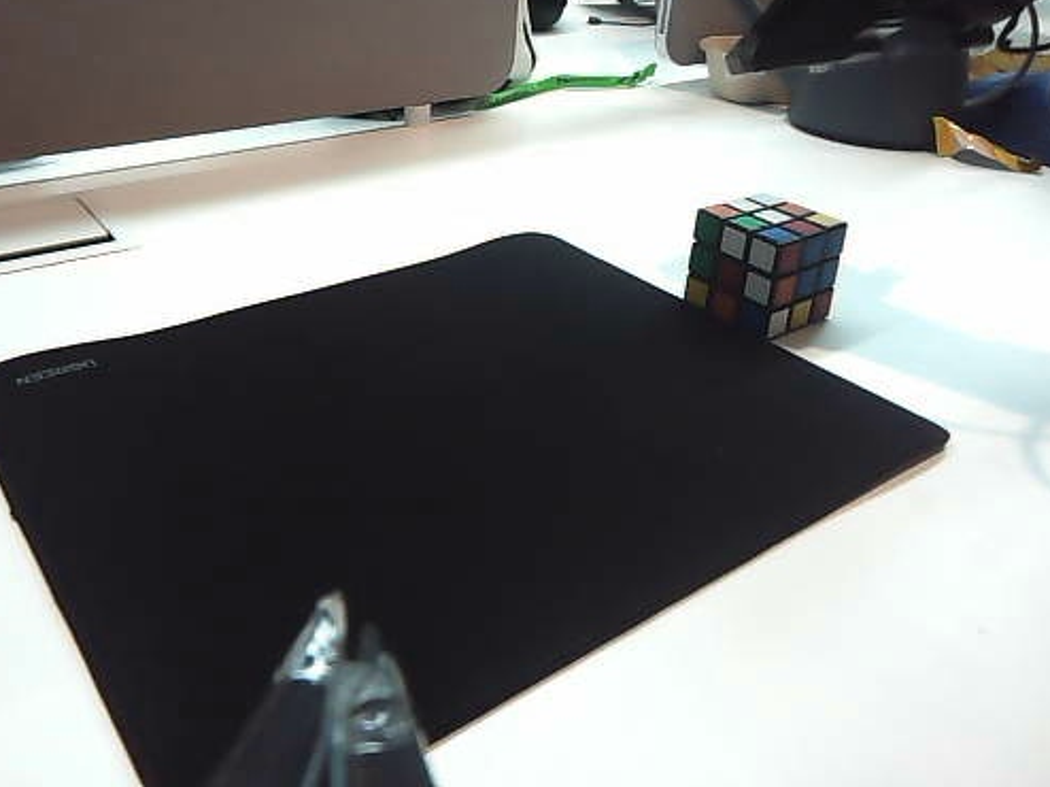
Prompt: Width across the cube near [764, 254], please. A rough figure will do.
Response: I'd say 76 millimetres.

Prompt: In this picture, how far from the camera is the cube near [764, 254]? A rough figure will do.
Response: Close to 506 millimetres.

